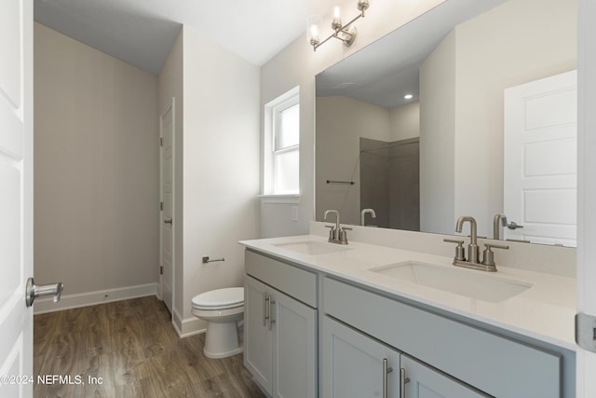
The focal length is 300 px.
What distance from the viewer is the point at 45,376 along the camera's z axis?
1.93m

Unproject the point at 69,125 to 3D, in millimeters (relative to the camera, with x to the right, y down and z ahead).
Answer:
(-2402, -773, 3143)

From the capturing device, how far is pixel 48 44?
3045 millimetres

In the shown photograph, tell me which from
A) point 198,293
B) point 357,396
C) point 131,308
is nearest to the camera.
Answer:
point 357,396

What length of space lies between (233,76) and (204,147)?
74 centimetres

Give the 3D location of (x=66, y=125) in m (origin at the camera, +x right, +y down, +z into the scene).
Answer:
(-2.42, -0.77, 3.13)

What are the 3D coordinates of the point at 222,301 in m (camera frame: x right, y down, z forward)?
(-0.54, 0.73, 2.14)

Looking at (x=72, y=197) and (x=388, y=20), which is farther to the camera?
(x=72, y=197)

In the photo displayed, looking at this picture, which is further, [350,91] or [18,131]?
[350,91]

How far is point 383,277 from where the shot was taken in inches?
40.9

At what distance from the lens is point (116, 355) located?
7.13ft

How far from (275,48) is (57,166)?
8.32ft

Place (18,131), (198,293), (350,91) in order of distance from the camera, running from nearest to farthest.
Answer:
(18,131) → (350,91) → (198,293)

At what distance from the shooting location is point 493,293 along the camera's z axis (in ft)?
3.41

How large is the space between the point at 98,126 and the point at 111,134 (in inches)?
5.7

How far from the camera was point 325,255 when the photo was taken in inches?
56.3

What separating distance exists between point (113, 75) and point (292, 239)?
293 centimetres

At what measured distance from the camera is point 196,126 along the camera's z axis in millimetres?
2559

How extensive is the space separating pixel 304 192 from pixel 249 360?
1182mm

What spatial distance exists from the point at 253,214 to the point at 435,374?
89.3 inches

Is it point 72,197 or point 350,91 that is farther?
point 72,197

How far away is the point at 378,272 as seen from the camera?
3.92 feet

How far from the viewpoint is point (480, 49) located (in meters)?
1.22
